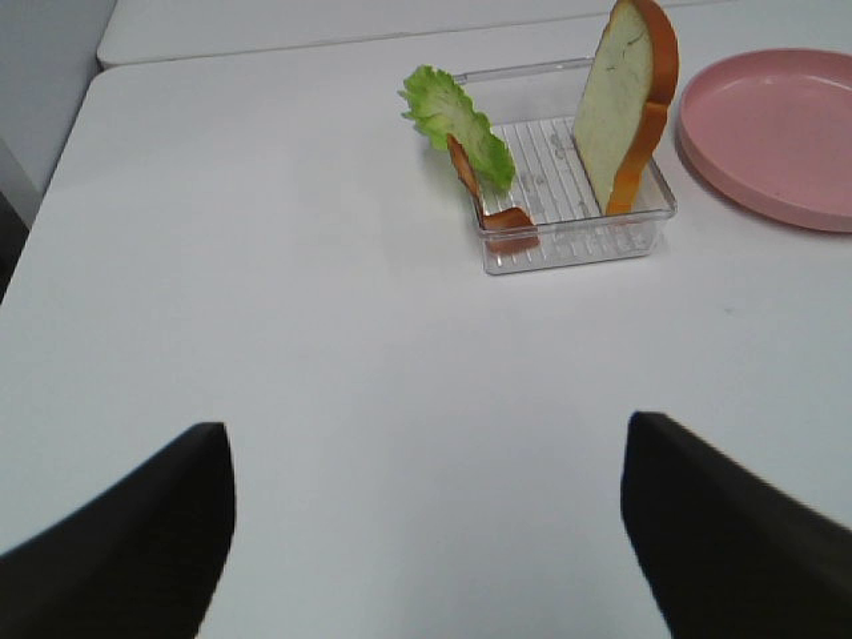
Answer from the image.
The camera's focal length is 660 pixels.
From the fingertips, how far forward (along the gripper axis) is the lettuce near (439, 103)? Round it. 42 centimetres
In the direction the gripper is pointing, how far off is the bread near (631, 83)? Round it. 36 centimetres
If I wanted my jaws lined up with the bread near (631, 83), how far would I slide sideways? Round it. 14 centimetres right
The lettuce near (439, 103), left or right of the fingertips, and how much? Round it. 2 centimetres right
